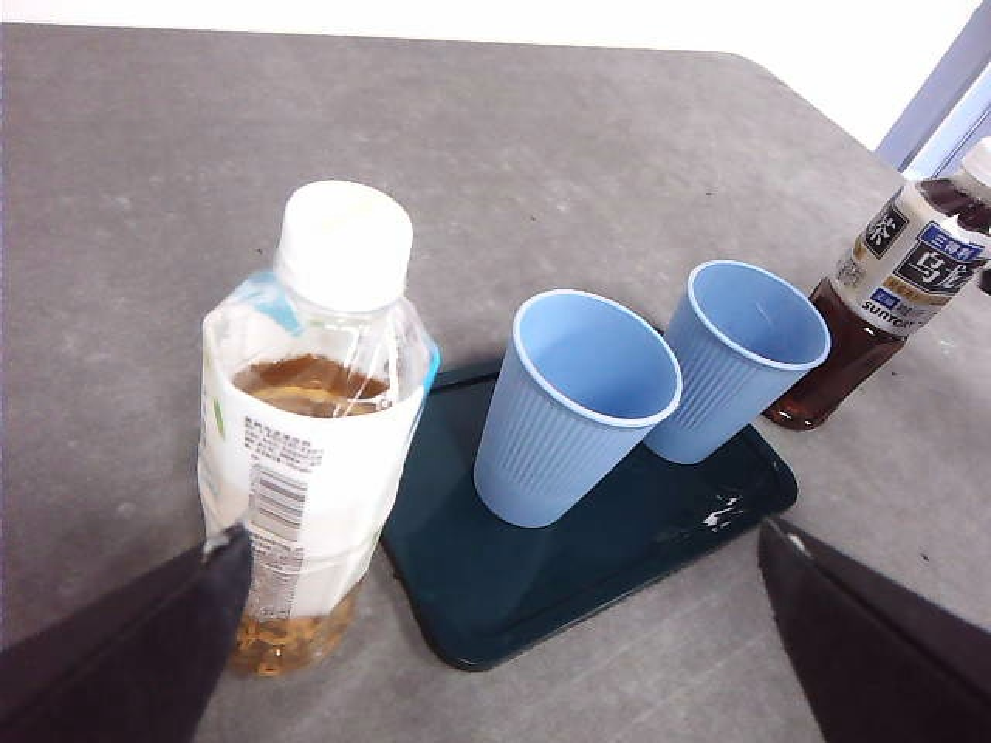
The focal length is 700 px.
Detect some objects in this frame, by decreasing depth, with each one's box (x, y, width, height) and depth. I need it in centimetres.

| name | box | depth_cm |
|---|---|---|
| light blue cup | [644, 260, 186, 204] | 42.7 |
| light blue cup | [474, 289, 207, 239] | 37.2 |
| dark brown bottle | [763, 138, 228, 292] | 36.7 |
| black tray | [384, 364, 413, 306] | 34.3 |
| clear plastic bottle | [198, 181, 242, 494] | 17.7 |

